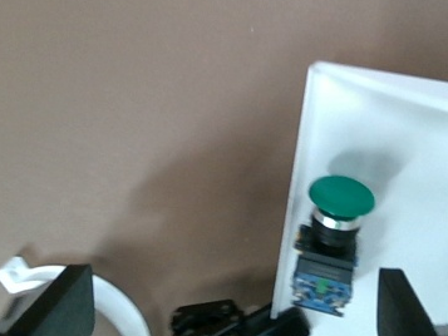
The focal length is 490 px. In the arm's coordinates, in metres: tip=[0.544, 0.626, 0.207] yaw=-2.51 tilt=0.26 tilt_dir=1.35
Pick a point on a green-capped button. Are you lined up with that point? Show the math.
Green-capped button: at (339, 196)
Spot straight below the gripper: (310, 103)
Gap right in the image ≈ 0.028 m
Gap up in the image ≈ -0.026 m
Image right, in the arm's axes = (cos(yaw), sin(yaw)) = (cos(-2.51), sin(-2.51)) = (-0.807, -0.590)
Image up, in the arm's axes = (-sin(yaw), cos(yaw)) = (0.590, -0.807)
Move = gap right × image right + gap up × image up = 0.028 × (-0.807, -0.590) + (-0.026) × (0.590, -0.807) = (-0.038, 0.004) m
Target = tip + move = (0.544, 0.626) + (-0.038, 0.004) = (0.506, 0.630) m
Length of the move = √((-0.038)² + 0.004²) = 0.038 m
Lined up (within 0.02 m)? 0.038 ≥ 0.02, so no
